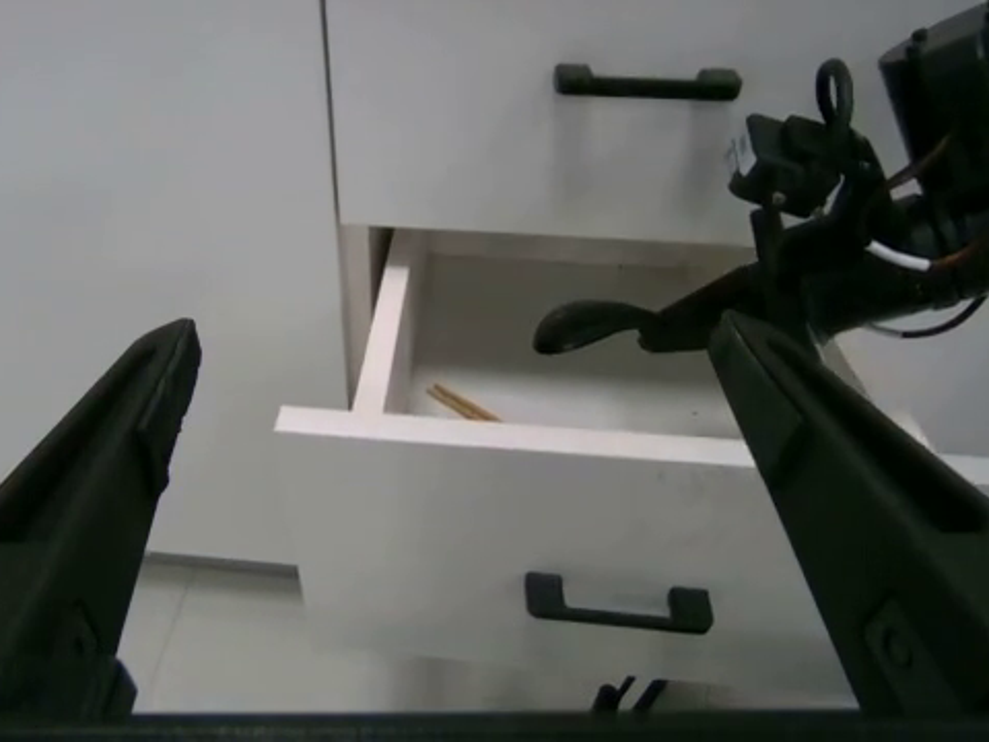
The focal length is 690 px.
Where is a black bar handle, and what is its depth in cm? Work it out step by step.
Location: (718, 83)
Opposite edges: (554, 80), (740, 85)
Span in pixels = sqrt((740 - 554)^2 + (85 - 80)^2) = 186 px
Physical span ≈ 10.0 cm
Distance from the camera = focal length * physical span / span in pixels = 690 * 10.0 / 186 = 37.1 cm
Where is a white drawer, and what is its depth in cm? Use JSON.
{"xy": [600, 491], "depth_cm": 33.0}
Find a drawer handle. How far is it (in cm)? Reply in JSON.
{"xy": [691, 619], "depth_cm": 36.9}
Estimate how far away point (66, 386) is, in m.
0.561
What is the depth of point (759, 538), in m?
0.344
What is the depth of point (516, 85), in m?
0.394
